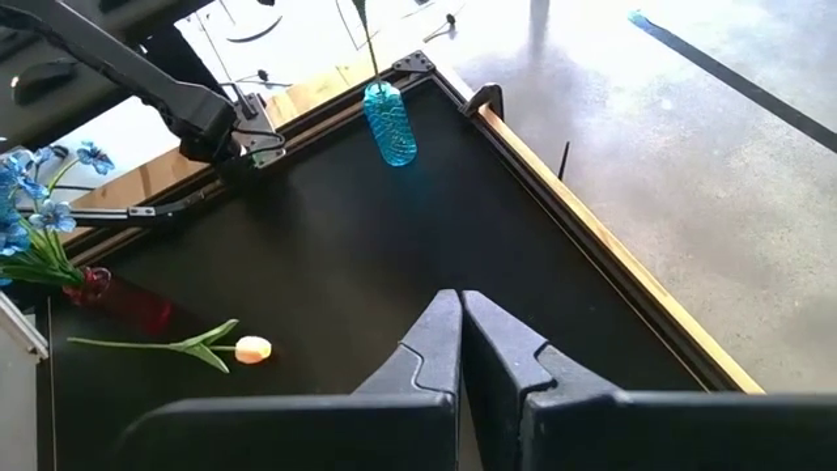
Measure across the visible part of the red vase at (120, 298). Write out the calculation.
Actual size ≈ 12.7 cm
Opposite edges: (83, 283), (169, 318)
Apparent size = √((169 − 83)² + (318 − 283)²) = 93 px
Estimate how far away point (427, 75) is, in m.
0.752
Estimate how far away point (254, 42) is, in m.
2.367
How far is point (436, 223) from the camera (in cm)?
61.8
